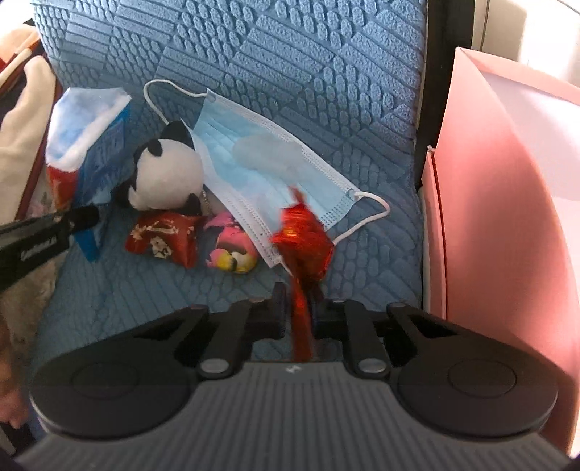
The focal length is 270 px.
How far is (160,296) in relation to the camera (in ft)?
0.623

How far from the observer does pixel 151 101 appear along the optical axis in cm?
22.1

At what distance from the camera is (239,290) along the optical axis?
184 mm

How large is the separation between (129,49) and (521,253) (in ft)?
0.982

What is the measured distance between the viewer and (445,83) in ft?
0.464

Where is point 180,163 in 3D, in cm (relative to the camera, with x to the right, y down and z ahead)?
(-8.4, -4.4, 18.4)

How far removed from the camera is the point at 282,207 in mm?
206

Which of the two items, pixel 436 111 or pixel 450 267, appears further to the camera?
pixel 436 111

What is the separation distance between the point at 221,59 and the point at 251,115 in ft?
0.192

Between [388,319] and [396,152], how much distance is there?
0.532 ft

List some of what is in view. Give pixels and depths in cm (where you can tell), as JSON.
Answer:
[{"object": "red foil wrapper", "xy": [302, 239]}, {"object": "pink box", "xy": [507, 217], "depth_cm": 7.6}, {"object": "red pouch", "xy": [163, 236], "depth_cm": 19.0}, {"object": "pink toy", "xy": [232, 246], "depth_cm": 17.9}, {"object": "blue quilted cushion", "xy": [326, 91], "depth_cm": 18.6}, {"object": "face mask", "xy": [268, 170], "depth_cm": 22.2}]

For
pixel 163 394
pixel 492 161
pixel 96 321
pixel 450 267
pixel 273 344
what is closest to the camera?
pixel 163 394

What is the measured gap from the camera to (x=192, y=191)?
0.637ft

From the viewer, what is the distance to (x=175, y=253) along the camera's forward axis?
192mm

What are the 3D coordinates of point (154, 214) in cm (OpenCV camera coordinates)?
(-11.0, -0.7, 19.3)

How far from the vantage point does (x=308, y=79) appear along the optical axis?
7.14 inches

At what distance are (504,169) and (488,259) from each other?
3.7 cm

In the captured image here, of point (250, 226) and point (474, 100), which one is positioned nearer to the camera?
point (474, 100)
